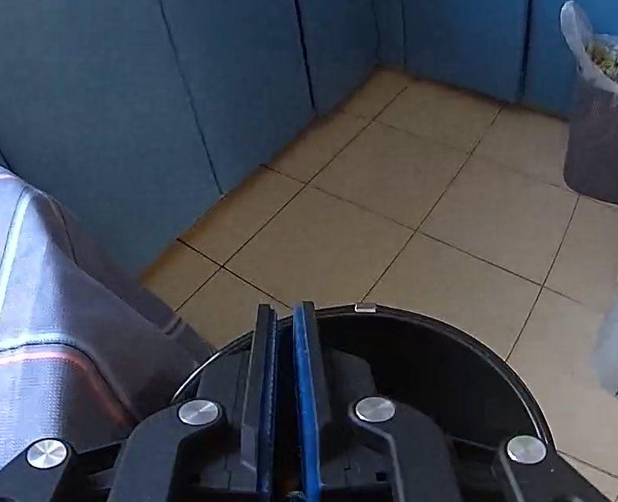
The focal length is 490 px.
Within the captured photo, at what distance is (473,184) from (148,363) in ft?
3.253

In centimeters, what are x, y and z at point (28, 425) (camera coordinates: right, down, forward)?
(-12.4, 8.3, 18.3)

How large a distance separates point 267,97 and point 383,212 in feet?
1.250

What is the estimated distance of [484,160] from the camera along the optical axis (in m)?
1.155

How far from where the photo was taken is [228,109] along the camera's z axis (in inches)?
39.98

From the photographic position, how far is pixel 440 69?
1330mm

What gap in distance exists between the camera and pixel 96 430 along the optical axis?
208 millimetres

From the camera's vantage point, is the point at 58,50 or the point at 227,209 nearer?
the point at 58,50

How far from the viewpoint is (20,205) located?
28.5cm

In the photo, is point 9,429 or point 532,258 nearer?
point 9,429

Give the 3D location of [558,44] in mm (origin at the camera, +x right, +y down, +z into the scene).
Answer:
(641, -499, 1032)

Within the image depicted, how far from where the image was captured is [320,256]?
1025 millimetres

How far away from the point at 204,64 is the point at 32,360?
2.690 feet

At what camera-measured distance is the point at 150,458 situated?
0.222 feet

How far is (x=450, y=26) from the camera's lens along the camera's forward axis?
1198 millimetres

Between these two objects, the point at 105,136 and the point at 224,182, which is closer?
the point at 105,136

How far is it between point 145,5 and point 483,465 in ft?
2.816

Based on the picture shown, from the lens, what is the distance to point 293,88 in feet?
3.794

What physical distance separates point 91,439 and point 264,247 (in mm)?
864

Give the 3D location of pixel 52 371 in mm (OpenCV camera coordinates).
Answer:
(-119, 60, 202)

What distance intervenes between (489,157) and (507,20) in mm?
363

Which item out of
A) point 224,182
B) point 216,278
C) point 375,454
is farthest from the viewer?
point 224,182

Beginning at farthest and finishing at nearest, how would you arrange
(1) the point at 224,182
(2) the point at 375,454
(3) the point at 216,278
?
(1) the point at 224,182, (3) the point at 216,278, (2) the point at 375,454
